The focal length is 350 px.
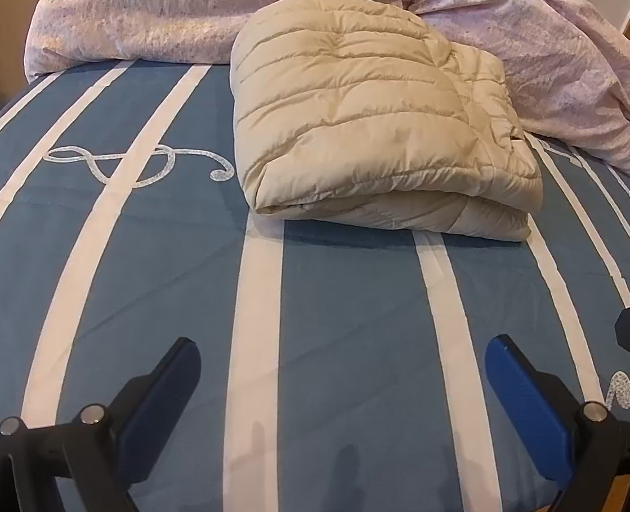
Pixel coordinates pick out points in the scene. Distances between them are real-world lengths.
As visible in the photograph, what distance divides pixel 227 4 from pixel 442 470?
559 millimetres

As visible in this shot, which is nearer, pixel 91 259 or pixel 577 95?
pixel 91 259

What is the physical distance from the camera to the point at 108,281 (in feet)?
0.674

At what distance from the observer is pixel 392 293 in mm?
237

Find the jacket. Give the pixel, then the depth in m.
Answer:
[374, 126], 0.219 m

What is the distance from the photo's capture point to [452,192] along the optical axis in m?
0.241

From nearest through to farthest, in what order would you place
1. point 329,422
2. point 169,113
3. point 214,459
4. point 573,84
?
1. point 214,459
2. point 329,422
3. point 169,113
4. point 573,84

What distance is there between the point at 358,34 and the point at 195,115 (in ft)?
0.622

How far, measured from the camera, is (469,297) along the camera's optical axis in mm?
245

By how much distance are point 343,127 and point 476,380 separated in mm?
191

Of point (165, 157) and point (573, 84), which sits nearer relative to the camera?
point (165, 157)

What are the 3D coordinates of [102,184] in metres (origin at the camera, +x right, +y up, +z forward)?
(-0.186, 0.060, 0.257)

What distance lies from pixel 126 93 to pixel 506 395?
0.468 metres

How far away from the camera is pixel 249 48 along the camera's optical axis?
0.291m

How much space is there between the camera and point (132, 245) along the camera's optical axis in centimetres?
22.7

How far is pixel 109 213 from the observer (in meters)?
0.239

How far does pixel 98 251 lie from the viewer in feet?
0.713

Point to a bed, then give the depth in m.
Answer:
(335, 306), 0.224 m

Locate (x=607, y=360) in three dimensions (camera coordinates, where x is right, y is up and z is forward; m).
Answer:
(0.263, -0.099, 0.222)
